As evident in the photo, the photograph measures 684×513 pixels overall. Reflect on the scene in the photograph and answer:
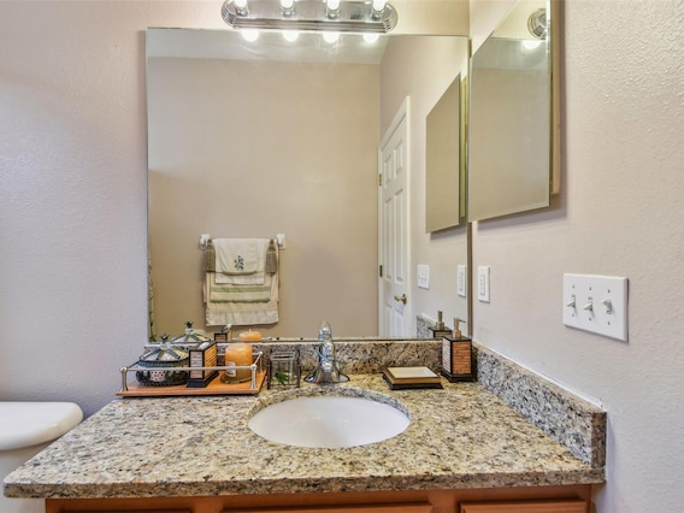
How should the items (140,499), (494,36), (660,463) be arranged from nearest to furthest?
(660,463)
(140,499)
(494,36)

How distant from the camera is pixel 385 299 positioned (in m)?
1.33

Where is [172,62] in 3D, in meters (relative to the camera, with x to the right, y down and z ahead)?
(-0.55, -0.64, 1.22)

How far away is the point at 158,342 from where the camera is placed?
1221 mm

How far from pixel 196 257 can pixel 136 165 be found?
35cm

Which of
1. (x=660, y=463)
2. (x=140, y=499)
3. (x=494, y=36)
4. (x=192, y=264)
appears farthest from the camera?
(x=192, y=264)

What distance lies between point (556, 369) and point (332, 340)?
664 millimetres

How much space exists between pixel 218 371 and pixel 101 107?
3.04 ft

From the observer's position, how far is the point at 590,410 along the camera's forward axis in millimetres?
686

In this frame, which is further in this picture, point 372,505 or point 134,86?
point 134,86

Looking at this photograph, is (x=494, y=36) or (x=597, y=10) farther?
(x=494, y=36)

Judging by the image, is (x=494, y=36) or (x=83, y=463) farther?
(x=494, y=36)

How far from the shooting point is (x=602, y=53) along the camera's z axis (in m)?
0.69

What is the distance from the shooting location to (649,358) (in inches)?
23.2

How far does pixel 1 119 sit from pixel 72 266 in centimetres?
52

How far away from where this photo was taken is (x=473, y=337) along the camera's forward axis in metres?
1.22

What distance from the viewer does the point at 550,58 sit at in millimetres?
797

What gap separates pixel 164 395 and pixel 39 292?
579 millimetres

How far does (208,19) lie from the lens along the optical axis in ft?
4.02

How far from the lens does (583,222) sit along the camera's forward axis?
2.39 feet

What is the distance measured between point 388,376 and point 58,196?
46.7 inches

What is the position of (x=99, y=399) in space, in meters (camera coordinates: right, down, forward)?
(-0.79, 0.47, 1.21)

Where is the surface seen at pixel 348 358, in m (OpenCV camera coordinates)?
(0.02, 0.34, 1.24)
